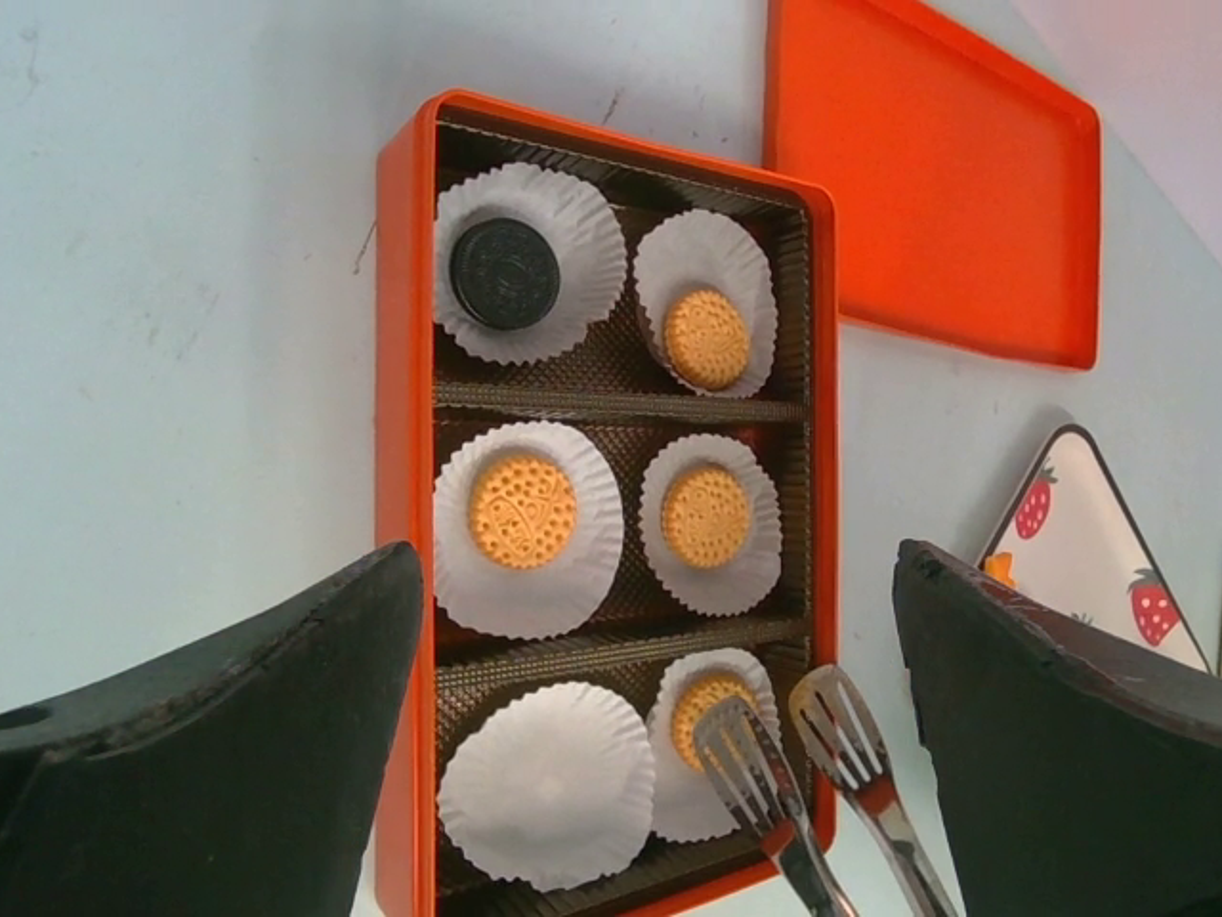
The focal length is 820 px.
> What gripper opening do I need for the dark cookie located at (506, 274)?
47 mm
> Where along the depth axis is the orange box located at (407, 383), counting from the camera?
286 mm
